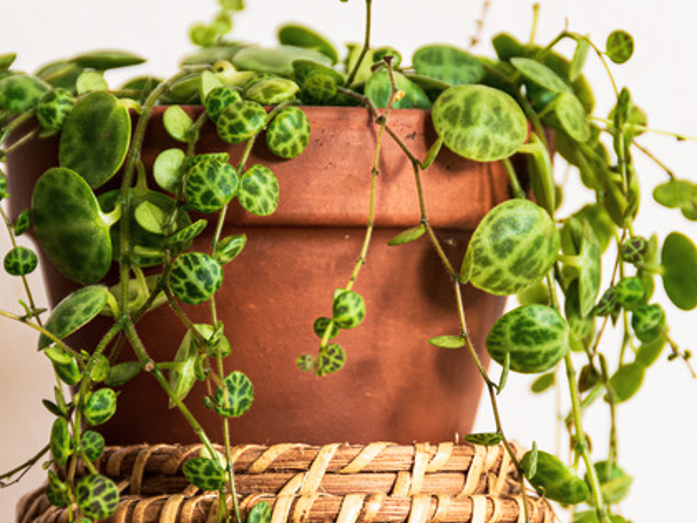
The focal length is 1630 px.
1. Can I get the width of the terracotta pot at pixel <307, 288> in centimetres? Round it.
~11 centimetres
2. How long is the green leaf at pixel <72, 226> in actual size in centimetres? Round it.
~3 centimetres
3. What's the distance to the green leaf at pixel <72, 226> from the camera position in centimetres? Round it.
~38 centimetres
